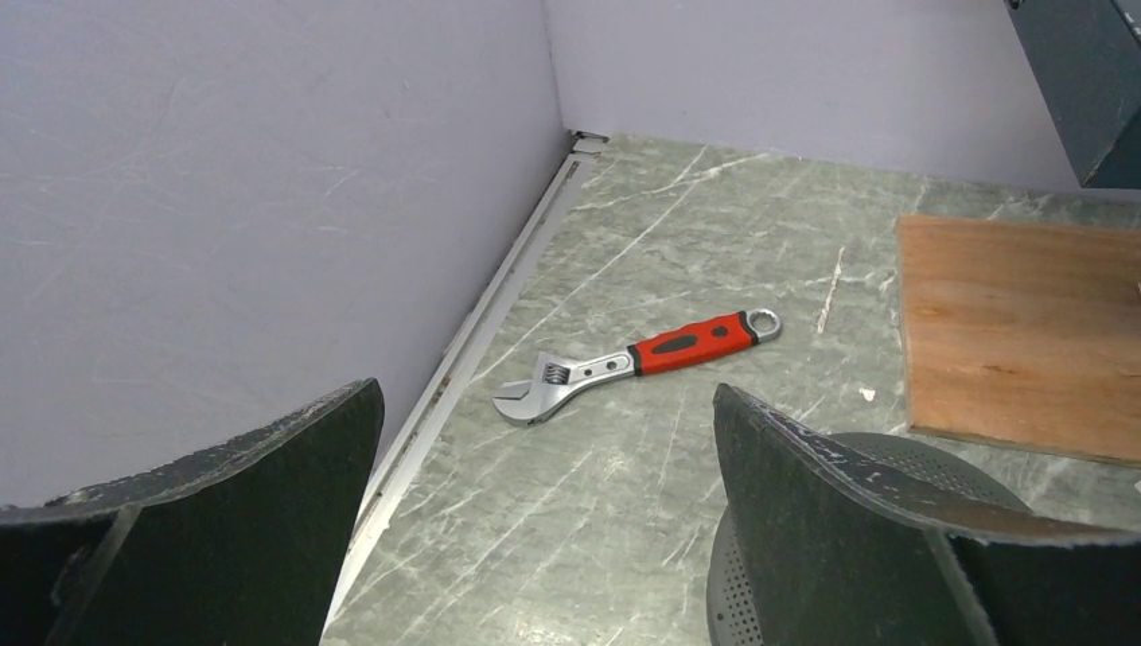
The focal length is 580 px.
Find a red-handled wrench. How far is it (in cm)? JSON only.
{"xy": [529, 400], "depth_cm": 49.1}
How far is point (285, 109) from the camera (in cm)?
36.3
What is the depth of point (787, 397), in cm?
46.9
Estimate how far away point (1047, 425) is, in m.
0.414
